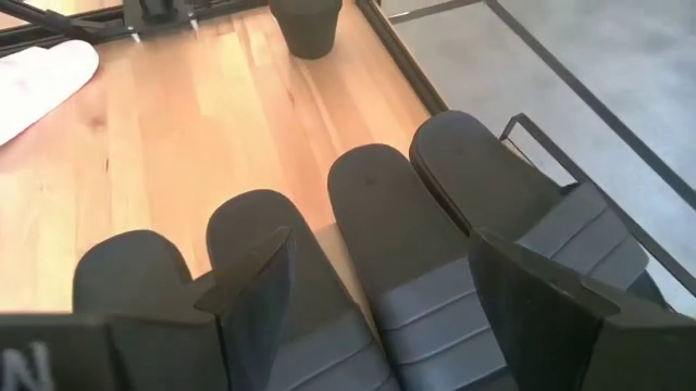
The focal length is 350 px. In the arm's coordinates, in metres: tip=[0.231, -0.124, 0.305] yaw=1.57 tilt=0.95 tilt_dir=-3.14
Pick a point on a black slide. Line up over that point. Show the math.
Black slide: at (330, 358)
Where the gripper would land: (367, 333)
Offset right in the image ≈ -0.021 m
Offset up in the image ≈ -0.015 m
Image right, in the arm's axes = (cos(yaw), sin(yaw)) = (cos(1.57), sin(1.57)) = (0.001, 1.000)
Image up, in the arm's axes = (-sin(yaw), cos(yaw)) = (-1.000, 0.001)
Move = offset right · image right + offset up · image up = -0.021 · (0.001, 1.000) + (-0.015) · (-1.000, 0.001) = (0.015, -0.021) m
Goal = tip + move = (0.231, -0.124) + (0.015, -0.021) = (0.246, -0.145) m
Distance to move = √(0.015² + (-0.021)²) = 0.026 m
Lined up already (within 0.02 m)? 0.026 ≥ 0.02, so no
